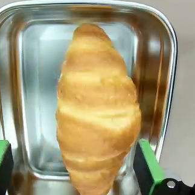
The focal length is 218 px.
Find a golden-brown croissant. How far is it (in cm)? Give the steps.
Position in the image: (96, 113)
Opposite edges: (56, 113), (140, 113)
Size in pixels = 140 − 56 = 84 px
Actual size ≈ 5.6 cm
Distance from the camera = focal length × actual size / size in pixels = 218 × 5.6 / 84 = 14.5 cm
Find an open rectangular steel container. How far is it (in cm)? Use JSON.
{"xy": [3, 116], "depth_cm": 16.1}
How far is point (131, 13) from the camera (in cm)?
14.5
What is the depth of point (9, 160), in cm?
11.9
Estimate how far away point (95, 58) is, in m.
0.138
